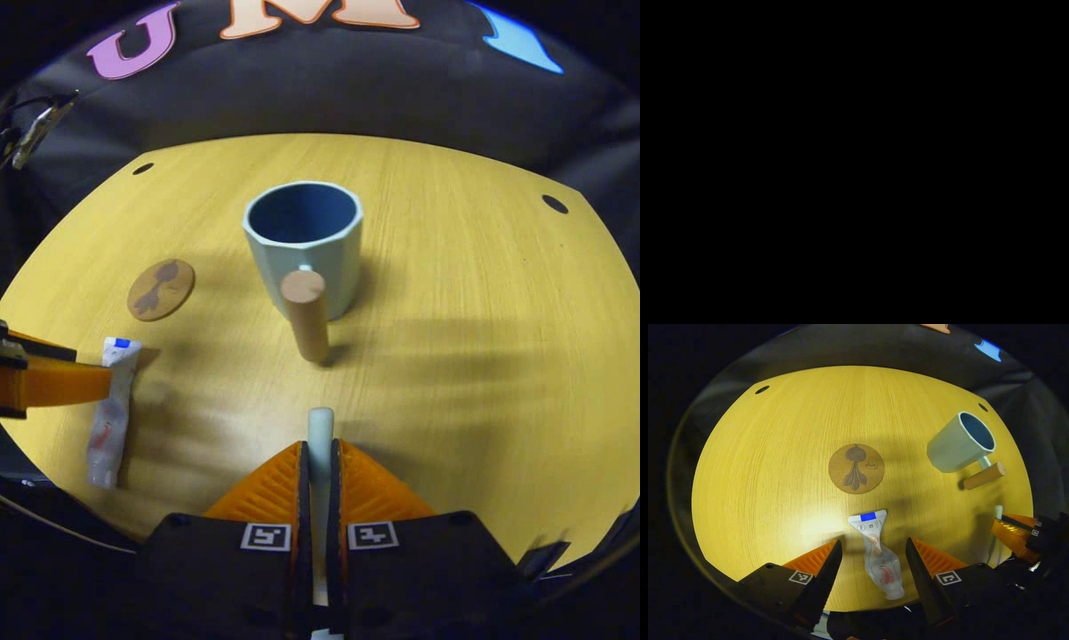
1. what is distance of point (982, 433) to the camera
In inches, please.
~5.2 inches.
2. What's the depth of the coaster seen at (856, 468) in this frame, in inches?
~8.3 inches.
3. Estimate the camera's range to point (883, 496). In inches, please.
~7.9 inches.
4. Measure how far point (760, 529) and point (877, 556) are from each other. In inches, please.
~7.1 inches.
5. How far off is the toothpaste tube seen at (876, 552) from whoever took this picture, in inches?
~5.9 inches.
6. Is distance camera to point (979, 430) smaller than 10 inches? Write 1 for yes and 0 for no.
1
